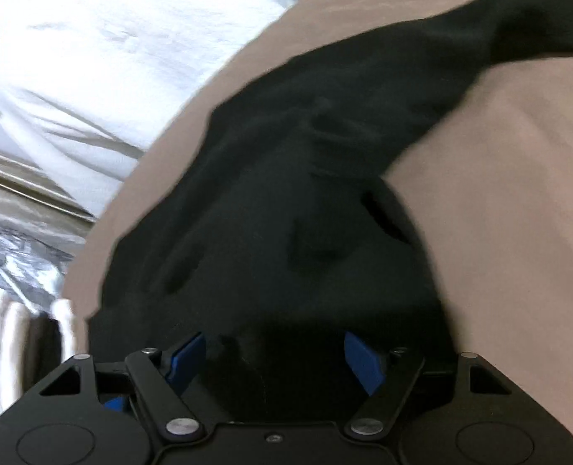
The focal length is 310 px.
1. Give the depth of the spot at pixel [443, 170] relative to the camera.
It's roughly 0.143m from the lens.
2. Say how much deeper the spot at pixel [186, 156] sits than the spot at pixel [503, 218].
The spot at pixel [186, 156] is farther by 0.267m.
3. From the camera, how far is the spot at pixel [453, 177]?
Maybe 0.138m.
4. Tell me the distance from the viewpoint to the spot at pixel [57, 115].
It's 0.595m away.
